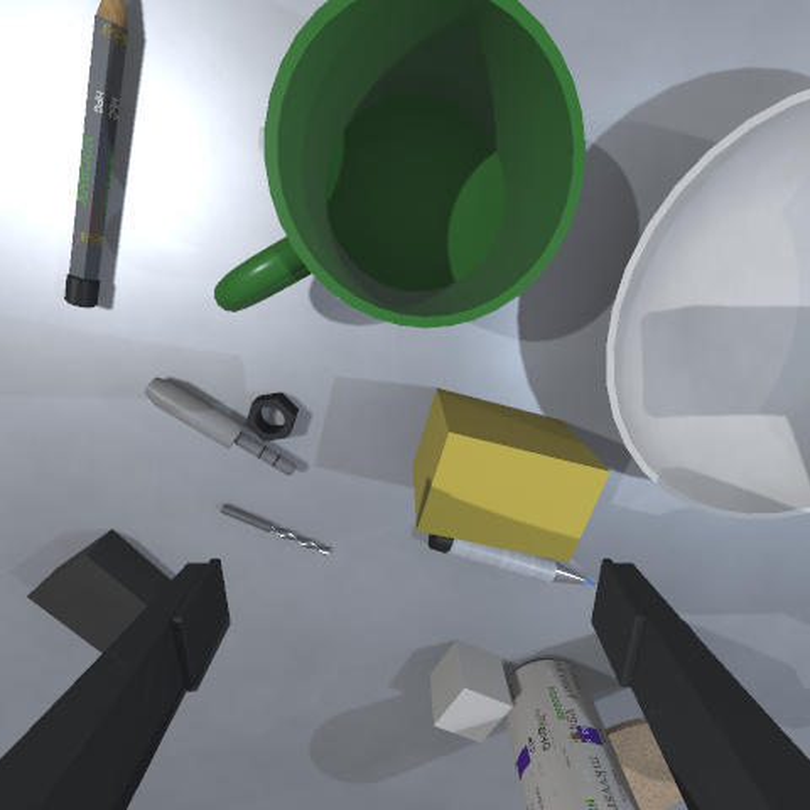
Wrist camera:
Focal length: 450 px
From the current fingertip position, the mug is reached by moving 2mm right, 103mm up and 120mm forward.
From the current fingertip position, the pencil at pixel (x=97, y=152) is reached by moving 115mm left, 103mm up and 109mm forward.
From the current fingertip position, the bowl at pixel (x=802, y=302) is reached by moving 180mm right, 46mm up and 128mm forward.
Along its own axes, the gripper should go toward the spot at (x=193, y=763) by 144mm left and 238mm down.
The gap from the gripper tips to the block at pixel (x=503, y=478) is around 79mm.
